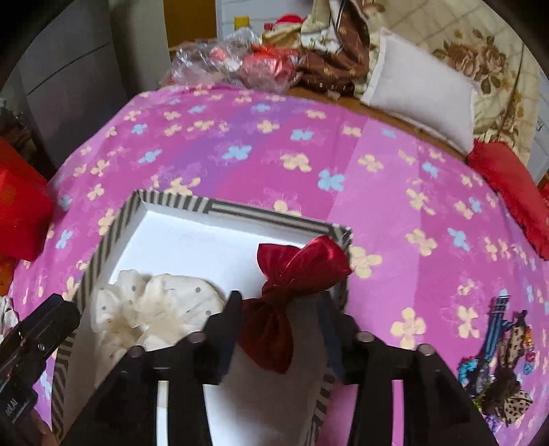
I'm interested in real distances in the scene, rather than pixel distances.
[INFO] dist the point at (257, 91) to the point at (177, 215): 41.4 cm
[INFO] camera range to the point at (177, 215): 20.7 cm
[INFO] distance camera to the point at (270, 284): 16.0 cm
